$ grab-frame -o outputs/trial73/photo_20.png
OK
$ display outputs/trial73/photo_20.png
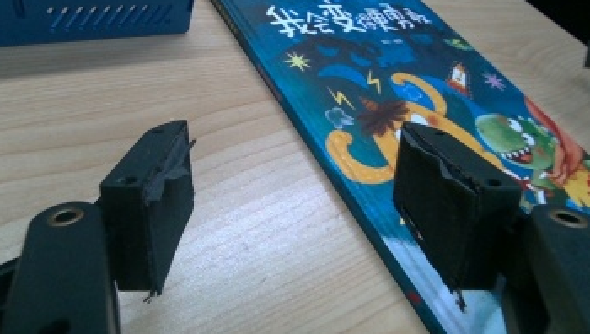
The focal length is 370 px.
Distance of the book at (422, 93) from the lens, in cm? 25.2
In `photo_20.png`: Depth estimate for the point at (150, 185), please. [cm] 7.6
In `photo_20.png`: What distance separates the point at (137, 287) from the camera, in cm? 7.9
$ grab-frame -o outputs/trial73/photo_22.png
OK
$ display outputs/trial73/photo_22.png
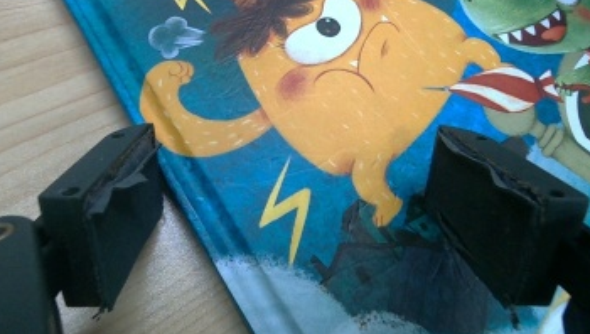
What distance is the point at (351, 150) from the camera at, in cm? 9.9
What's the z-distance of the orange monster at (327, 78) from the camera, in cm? 10.7
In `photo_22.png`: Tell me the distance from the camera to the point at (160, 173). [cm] 8.7
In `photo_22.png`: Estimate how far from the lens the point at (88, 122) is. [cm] 10.4
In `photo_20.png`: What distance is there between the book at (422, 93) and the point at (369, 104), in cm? 5.1
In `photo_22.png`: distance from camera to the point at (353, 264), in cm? 8.8
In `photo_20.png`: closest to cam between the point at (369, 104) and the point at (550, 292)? point at (550, 292)
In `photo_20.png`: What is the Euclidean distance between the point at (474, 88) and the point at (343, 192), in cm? 16.7
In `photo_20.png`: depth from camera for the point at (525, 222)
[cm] 7.7
